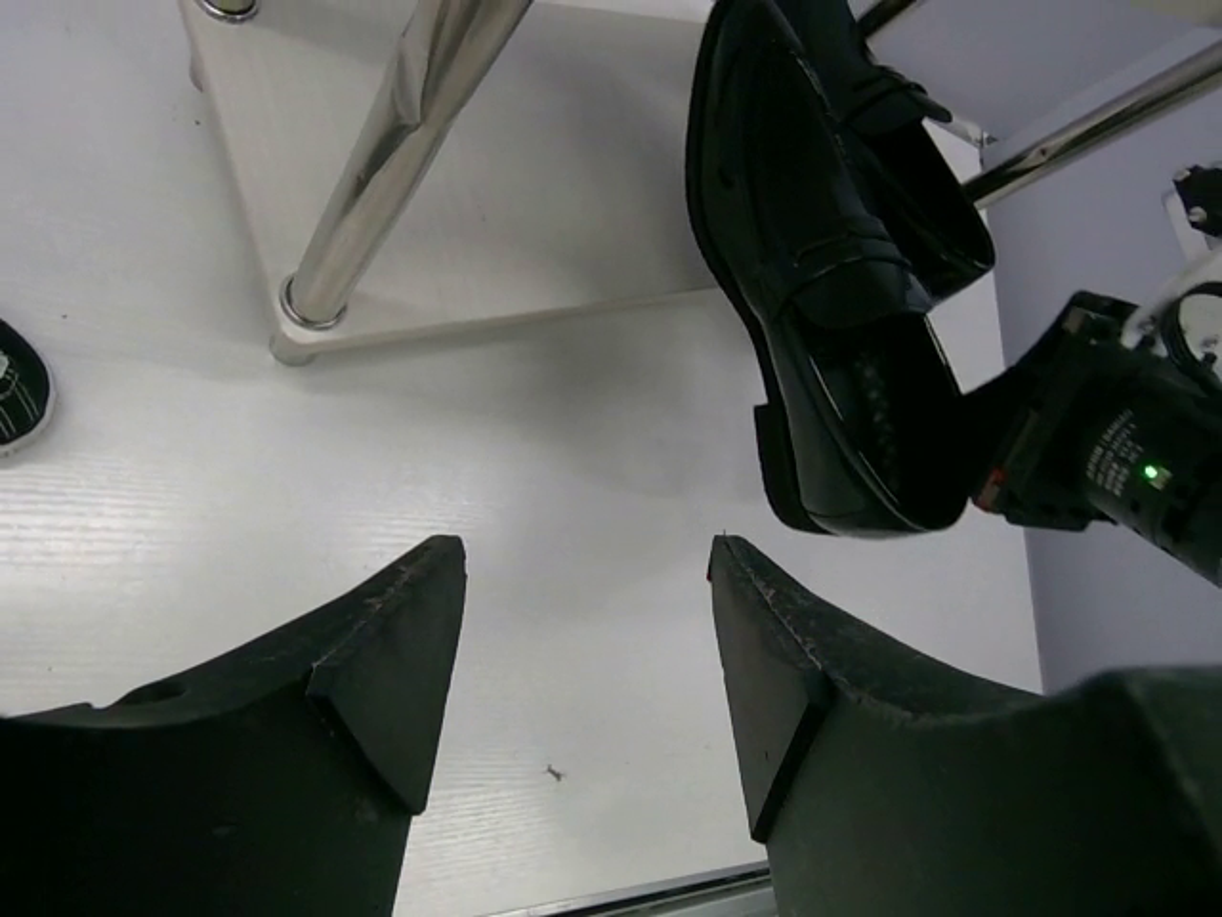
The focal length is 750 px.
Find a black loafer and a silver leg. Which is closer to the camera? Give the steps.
Black loafer: pixel (829, 300), depth ≈ 36.9 cm
Silver leg: pixel (451, 39), depth ≈ 19.7 cm
Compare the depths: 19.7 < 36.9
Closer: silver leg
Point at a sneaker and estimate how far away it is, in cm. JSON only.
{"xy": [27, 390], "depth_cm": 30.9}
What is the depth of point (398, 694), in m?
0.10
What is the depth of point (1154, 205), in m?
0.73
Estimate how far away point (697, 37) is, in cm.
53.4
